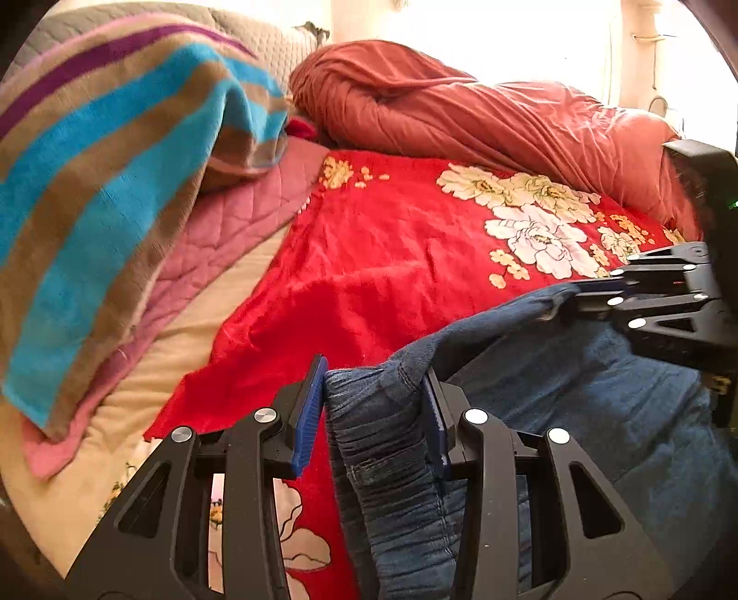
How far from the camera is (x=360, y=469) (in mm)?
101

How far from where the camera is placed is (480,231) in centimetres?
31.1

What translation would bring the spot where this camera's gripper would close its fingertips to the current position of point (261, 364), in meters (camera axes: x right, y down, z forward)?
(-0.073, 0.014, 0.050)

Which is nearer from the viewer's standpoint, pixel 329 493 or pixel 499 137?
pixel 329 493

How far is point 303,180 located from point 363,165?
111mm

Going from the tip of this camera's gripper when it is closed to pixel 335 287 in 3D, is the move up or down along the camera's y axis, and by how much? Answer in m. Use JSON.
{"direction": "up", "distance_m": 0.039}

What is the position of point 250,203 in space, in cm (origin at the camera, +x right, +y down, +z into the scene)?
(-15.5, -11.9, 33.7)

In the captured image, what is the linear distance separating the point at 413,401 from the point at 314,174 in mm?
412

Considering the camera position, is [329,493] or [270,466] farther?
[329,493]

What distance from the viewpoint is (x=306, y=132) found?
20.42 inches

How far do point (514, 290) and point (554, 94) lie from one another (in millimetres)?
628

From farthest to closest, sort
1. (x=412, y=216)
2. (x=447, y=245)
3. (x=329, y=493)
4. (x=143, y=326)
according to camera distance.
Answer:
1. (x=412, y=216)
2. (x=447, y=245)
3. (x=143, y=326)
4. (x=329, y=493)

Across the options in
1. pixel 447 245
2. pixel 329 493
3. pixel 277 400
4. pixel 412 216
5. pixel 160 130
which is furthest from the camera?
pixel 412 216

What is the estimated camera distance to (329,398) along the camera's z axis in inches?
4.16

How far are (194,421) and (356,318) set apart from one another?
136mm

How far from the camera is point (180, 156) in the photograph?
0.596 feet

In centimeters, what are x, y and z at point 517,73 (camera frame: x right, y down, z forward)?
(62.9, -92.9, 79.9)

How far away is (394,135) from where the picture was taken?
0.51m

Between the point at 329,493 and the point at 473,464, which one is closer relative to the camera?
the point at 473,464

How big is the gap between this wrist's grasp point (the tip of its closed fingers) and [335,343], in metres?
0.06

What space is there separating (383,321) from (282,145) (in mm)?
362

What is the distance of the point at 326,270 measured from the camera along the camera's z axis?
0.25 metres

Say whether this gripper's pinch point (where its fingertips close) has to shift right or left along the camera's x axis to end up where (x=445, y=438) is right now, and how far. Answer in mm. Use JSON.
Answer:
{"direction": "right", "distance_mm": 22}

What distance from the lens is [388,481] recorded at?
0.320 feet

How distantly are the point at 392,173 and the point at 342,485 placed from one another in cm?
43.9

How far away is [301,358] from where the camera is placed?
185mm

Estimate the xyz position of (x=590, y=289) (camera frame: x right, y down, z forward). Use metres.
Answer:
(0.151, -0.003, 0.149)
